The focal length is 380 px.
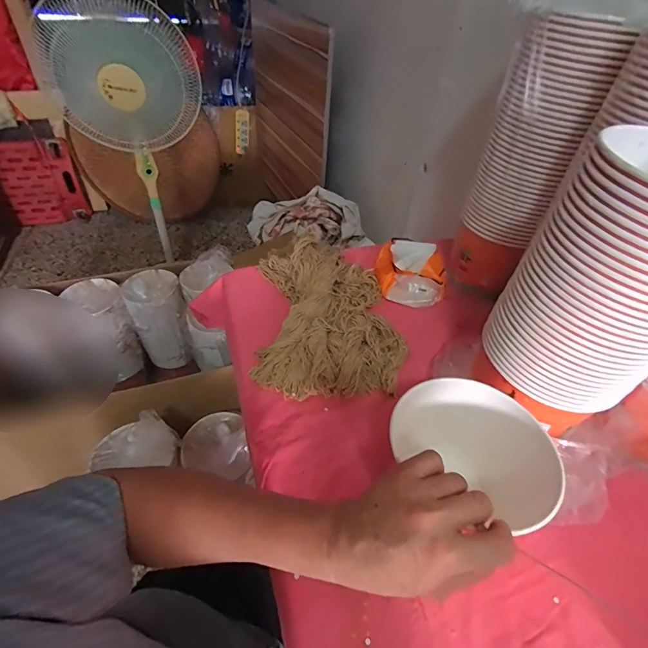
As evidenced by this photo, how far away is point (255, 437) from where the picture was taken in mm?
521

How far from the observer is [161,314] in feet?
3.853

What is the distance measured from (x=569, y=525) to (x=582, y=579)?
0.053 m

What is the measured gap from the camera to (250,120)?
2.078m

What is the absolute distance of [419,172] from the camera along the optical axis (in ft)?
3.748

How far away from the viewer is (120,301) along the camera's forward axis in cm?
114.1

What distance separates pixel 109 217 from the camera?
2.275 m

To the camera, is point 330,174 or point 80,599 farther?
point 330,174

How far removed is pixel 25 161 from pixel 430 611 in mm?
2558

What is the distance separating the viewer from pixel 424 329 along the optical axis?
0.816m

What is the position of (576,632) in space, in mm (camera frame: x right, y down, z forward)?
(256, 313, 386)

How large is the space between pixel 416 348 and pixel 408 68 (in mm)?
745

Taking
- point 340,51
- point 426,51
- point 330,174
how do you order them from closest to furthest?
point 426,51 < point 340,51 < point 330,174

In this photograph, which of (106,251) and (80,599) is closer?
(80,599)

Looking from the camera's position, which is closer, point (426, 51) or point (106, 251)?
point (426, 51)

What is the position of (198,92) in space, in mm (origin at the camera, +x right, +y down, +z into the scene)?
(-402, -744, 1222)

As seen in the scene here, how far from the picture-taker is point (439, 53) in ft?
3.032

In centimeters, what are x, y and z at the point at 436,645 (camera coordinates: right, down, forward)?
(11.0, 31.5, 37.2)

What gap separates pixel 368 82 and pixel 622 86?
0.876 metres

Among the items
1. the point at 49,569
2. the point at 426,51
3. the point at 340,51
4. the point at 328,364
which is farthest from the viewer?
the point at 340,51

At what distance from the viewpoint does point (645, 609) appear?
0.395 meters

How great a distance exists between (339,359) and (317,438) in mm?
118

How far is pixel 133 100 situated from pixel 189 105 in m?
0.165
